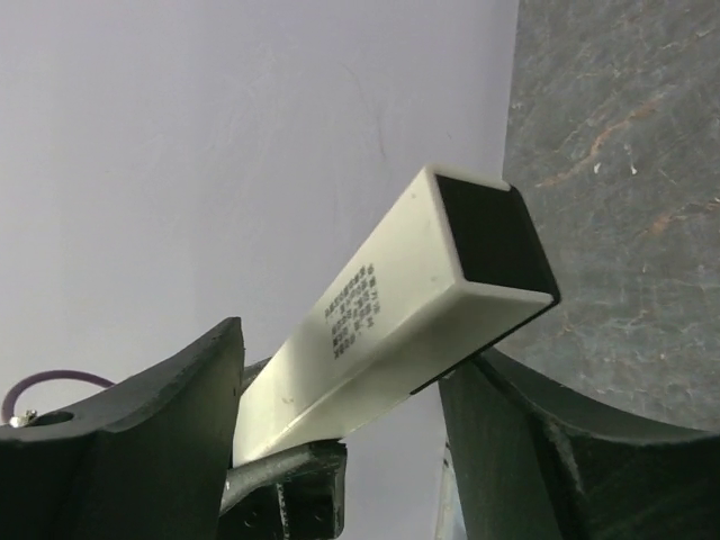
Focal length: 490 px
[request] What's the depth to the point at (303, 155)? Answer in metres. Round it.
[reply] 0.67m.
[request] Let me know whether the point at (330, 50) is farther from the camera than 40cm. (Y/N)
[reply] Y.
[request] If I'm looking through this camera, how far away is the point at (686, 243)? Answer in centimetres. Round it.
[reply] 37cm.
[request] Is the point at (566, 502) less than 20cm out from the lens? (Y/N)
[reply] Y.
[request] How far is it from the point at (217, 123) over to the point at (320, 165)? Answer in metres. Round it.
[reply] 0.15m.
